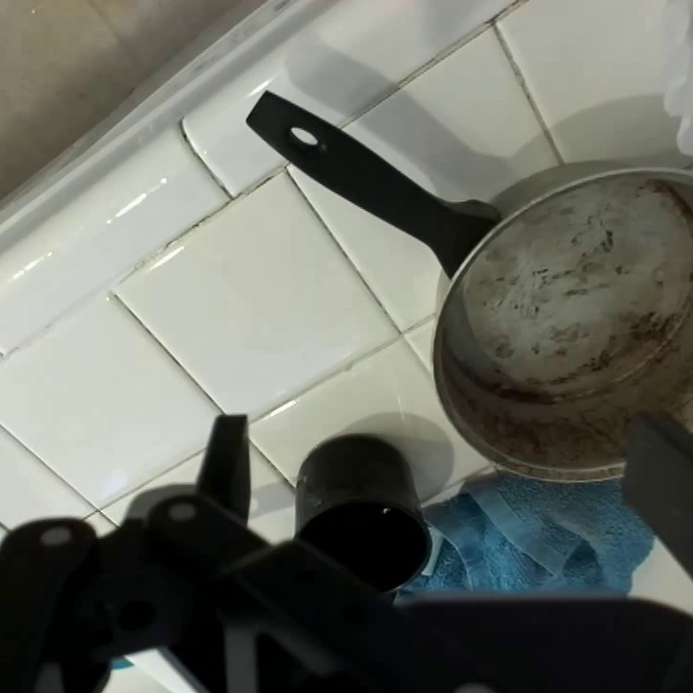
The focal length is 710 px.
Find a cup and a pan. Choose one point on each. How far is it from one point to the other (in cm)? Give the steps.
Cup: pixel (357, 471), depth ≈ 38.4 cm
Pan: pixel (586, 290), depth ≈ 36.6 cm
Gap in the image plane ≈ 15.2 cm
Depth gap = 38.4 - 36.6 = 1.8 cm
Straight-line distance = sqrt(gap in the image plane^2 + depth gap^2) = sqrt(15.2^2 + 1.8^2) = 15.3 cm
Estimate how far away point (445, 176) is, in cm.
33.8
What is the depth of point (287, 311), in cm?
37.4
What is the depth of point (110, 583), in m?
0.11
